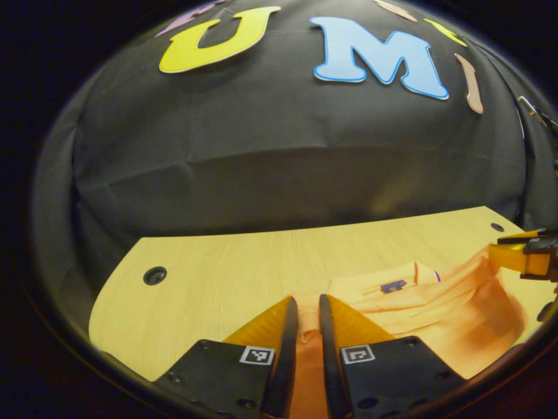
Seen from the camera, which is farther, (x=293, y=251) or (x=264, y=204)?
(x=264, y=204)

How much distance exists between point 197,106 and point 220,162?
158 millimetres

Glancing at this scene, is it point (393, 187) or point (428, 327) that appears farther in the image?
point (393, 187)

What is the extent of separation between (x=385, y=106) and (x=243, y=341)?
1.432 feet

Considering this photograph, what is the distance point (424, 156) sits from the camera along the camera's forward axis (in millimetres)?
312

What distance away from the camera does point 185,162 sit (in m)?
0.367

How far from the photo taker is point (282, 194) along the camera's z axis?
382 millimetres

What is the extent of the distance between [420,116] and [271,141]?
33.4 cm

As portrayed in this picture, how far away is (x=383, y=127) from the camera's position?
0.298 metres

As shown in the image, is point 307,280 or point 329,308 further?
point 307,280

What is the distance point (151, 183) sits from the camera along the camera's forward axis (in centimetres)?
39.0

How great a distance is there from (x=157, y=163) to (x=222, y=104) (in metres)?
0.218

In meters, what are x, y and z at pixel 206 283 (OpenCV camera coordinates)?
(-0.117, 0.127, 0.253)

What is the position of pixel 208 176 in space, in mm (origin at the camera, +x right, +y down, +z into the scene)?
(-154, -81, 377)

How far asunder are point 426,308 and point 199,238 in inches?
17.05

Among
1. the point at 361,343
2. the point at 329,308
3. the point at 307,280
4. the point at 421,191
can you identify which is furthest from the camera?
the point at 421,191

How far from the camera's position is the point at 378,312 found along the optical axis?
162mm

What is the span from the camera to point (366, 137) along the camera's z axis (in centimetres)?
31.3

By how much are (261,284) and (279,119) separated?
327 millimetres

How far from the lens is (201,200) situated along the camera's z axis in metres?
0.401

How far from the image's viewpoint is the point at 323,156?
34.2 centimetres

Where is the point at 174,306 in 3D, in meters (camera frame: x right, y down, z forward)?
(-0.161, 0.156, 0.205)

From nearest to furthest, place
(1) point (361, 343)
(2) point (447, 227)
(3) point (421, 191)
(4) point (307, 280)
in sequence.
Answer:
(1) point (361, 343)
(4) point (307, 280)
(2) point (447, 227)
(3) point (421, 191)
